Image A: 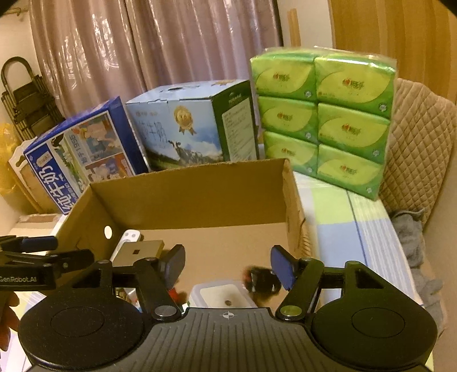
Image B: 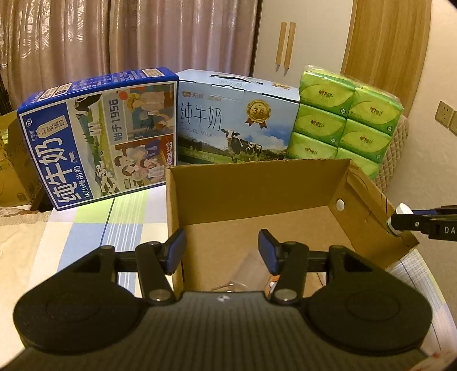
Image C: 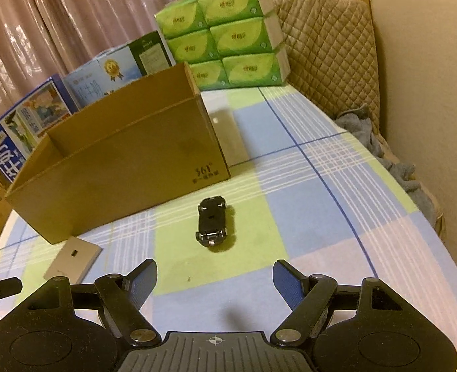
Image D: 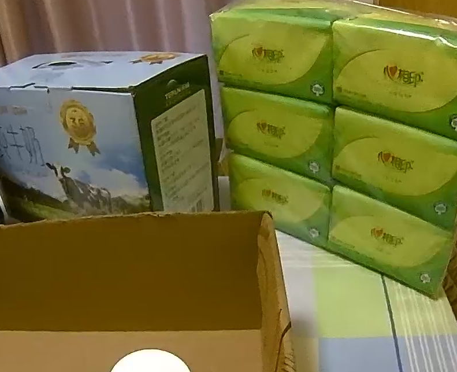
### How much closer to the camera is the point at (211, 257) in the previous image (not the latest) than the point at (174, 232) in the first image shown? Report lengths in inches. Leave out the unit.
4.7

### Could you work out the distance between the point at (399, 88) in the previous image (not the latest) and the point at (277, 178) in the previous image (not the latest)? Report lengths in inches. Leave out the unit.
28.2

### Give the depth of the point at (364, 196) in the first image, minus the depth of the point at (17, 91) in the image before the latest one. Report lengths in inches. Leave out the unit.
-31.1

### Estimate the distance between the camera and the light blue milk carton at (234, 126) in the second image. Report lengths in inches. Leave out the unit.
16.3

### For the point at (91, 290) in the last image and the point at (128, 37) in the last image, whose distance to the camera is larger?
point at (128, 37) in the last image

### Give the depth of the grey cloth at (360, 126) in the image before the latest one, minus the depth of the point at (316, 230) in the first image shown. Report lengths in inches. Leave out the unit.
14.6

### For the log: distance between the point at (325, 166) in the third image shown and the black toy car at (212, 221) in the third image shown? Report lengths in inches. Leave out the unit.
6.5

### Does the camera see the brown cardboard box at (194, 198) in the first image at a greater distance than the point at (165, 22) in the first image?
No.

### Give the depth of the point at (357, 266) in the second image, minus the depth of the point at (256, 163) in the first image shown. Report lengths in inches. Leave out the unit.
-7.9

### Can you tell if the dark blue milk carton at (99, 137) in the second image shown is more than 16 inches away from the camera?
No.

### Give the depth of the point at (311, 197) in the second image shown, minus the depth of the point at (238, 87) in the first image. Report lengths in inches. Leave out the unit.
2.4

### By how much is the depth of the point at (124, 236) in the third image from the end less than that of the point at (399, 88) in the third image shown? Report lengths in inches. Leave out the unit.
12.9

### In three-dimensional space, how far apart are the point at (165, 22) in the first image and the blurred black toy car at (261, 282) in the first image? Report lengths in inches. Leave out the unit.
55.0

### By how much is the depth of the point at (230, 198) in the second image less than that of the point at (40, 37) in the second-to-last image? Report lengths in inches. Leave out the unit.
25.5

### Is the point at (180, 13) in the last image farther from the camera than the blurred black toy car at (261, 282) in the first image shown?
Yes.

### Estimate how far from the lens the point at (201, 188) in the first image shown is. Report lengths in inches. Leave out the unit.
12.3

